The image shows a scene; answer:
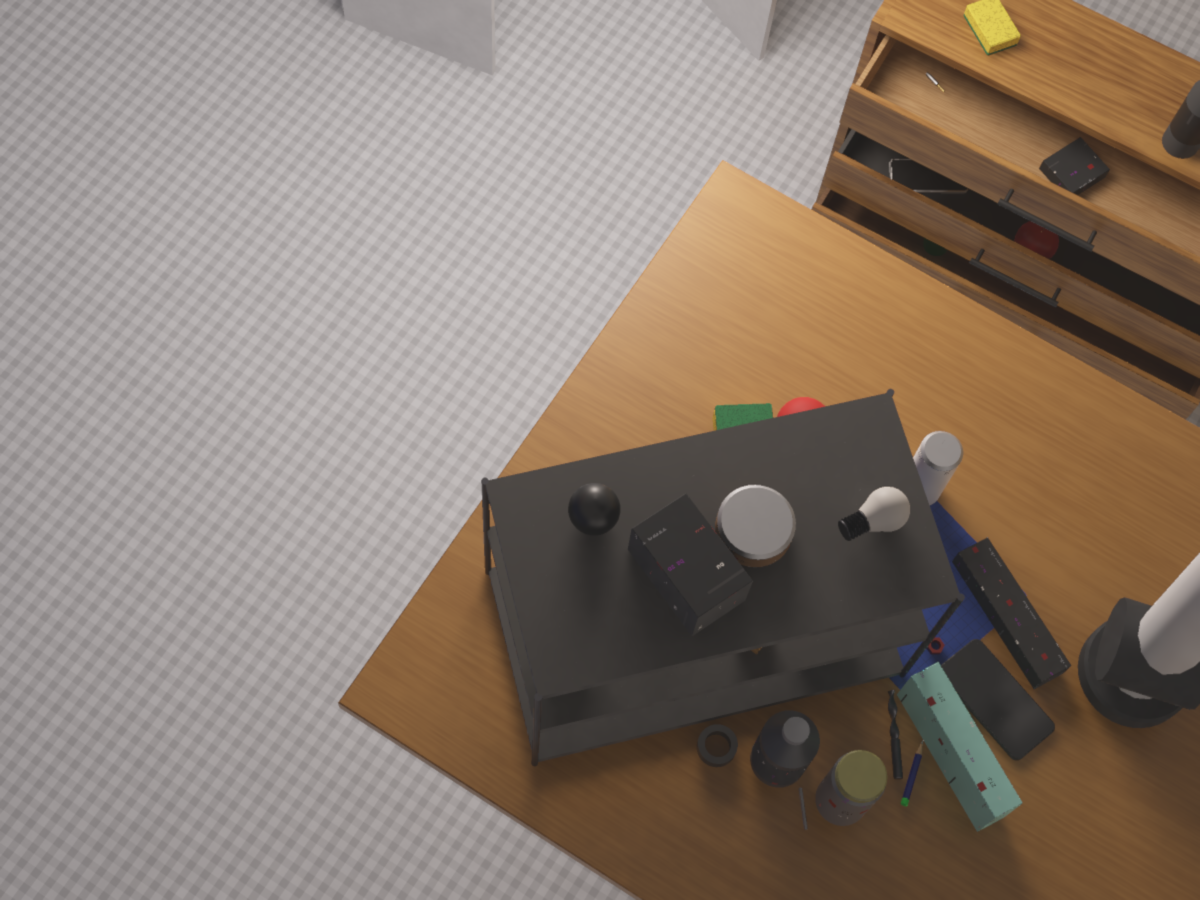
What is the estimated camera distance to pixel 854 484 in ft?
6.559

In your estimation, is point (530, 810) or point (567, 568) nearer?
point (567, 568)

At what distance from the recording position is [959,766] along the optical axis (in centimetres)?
213.4

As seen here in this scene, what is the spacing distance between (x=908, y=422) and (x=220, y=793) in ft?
4.604

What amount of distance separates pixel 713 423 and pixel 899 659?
1.275 feet

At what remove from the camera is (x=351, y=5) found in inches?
142.31

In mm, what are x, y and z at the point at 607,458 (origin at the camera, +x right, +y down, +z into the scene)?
(8, 9, 1997)

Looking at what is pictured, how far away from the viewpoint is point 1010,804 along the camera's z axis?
210.2 cm

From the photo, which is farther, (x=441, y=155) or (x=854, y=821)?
(x=441, y=155)

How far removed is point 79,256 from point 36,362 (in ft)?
0.758

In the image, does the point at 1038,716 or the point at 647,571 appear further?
the point at 1038,716

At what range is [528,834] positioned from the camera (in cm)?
306.7

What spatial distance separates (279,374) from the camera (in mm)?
3369

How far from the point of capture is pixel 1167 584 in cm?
231.0

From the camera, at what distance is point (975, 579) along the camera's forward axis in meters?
2.261

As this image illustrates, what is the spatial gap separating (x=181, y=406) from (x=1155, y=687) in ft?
6.239

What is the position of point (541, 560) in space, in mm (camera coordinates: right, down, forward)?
(-63, 119, 1949)
